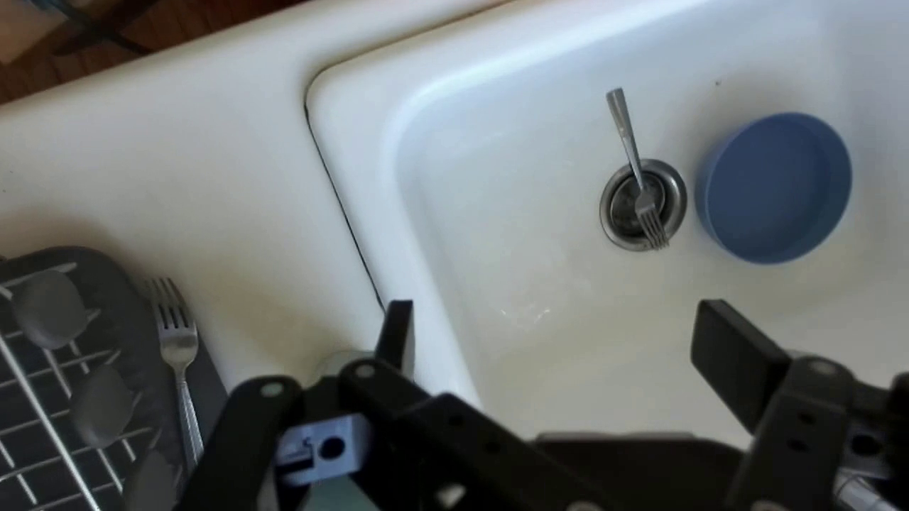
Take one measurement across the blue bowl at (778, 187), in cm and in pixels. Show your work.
True span ≈ 16.5 cm
Opposite edges: (736, 131), (816, 245)
Span in pixels = √((816 − 736)² + (245 − 131)²) = 139 px
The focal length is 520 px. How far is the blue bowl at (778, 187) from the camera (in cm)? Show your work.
Depth = focal length × true span / span in pixels = 520 × 16.5 / 139 = 61.7 cm
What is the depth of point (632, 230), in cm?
58.3
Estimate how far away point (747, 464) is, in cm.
7.8
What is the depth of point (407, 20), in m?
0.372
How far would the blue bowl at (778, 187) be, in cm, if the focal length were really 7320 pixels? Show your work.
Depth = focal length × true span / span in pixels = 7320 × 16.5 / 139 = 868.9 cm
